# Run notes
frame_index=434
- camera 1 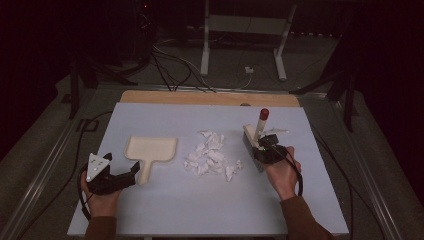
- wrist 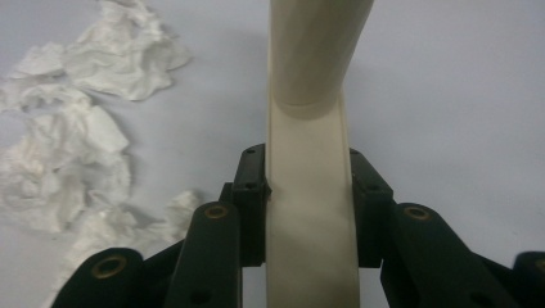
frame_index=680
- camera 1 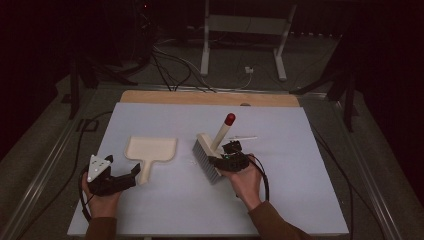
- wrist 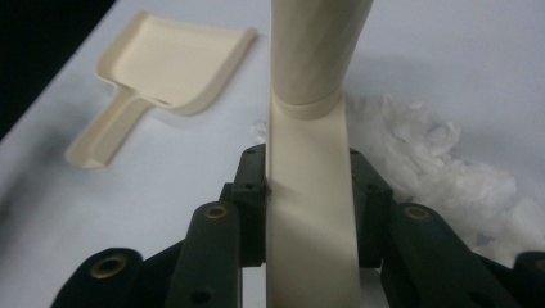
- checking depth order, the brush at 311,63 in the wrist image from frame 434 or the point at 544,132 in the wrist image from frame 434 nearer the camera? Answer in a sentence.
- It's the brush at 311,63 in the wrist image from frame 434.
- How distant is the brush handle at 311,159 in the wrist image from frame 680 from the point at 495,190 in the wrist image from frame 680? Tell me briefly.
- Around 11.9 cm.
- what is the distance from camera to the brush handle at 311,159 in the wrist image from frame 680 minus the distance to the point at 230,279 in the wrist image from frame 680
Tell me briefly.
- 3.8 cm.
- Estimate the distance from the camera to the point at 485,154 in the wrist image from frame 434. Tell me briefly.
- 18.7 cm from the camera.
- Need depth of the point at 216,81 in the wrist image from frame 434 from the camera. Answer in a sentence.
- Its depth is about 20.2 cm.
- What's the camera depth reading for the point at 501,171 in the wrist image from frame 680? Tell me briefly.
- 14.7 cm, roughly.
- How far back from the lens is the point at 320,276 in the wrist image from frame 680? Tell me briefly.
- Roughly 7.5 cm from the viewpoint.
